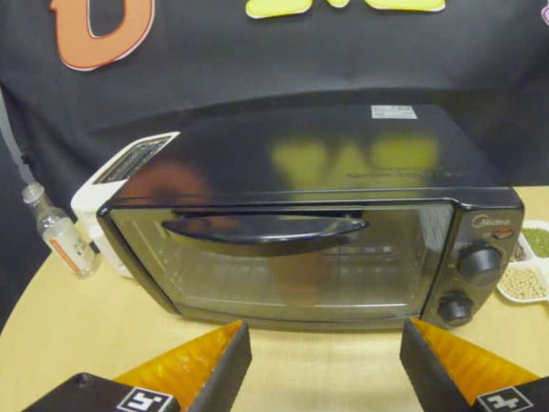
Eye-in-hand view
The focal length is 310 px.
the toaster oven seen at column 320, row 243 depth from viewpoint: 7 in
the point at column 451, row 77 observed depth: 17 in
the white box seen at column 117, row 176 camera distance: 15 in
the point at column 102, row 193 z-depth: 13 in
